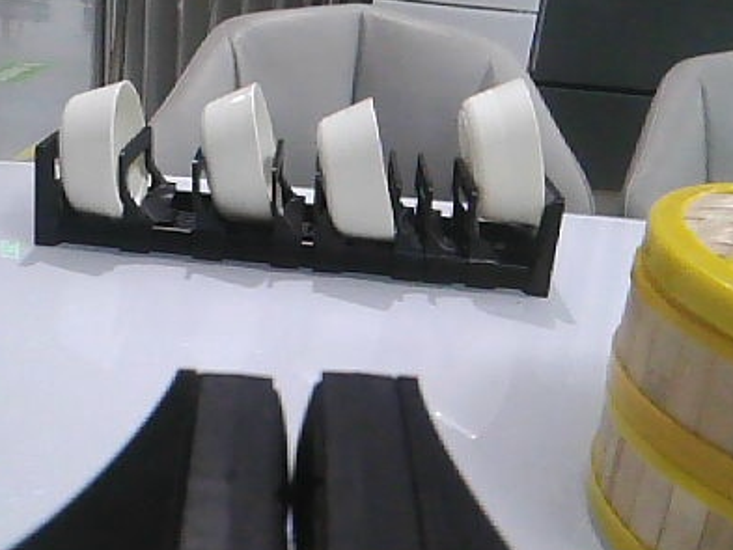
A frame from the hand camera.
Between the spot at pixel 120,200 and the spot at pixel 314,97, what's closest to the camera?
a: the spot at pixel 120,200
b: the spot at pixel 314,97
=> a: the spot at pixel 120,200
What's the camera depth reading for the spot at pixel 318,92?
a: 1743 mm
b: 2963 mm
c: 1025 mm
=> c: 1025 mm
I'm trying to figure out if the spot at pixel 178,474 or the spot at pixel 228,64 is closer to the camera. Which?
a: the spot at pixel 178,474
b: the spot at pixel 228,64
=> a: the spot at pixel 178,474
Tell me the distance from the viewpoint to the spot at pixel 541,196.
a: 1227 mm
b: 689 mm
c: 2185 mm
d: 387 mm
=> b: 689 mm
How long would a straight line from the spot at pixel 228,64 to the spot at pixel 318,92 be?
a: 52 mm
b: 26 mm
c: 107 mm
=> c: 107 mm
The spot at pixel 148,293 — depth?
a: 635 mm
b: 380 mm
=> a: 635 mm
If you stretched a string from the spot at pixel 148,293 straight to the spot at pixel 541,196, how long would it be?
a: 483 mm
b: 297 mm
=> b: 297 mm
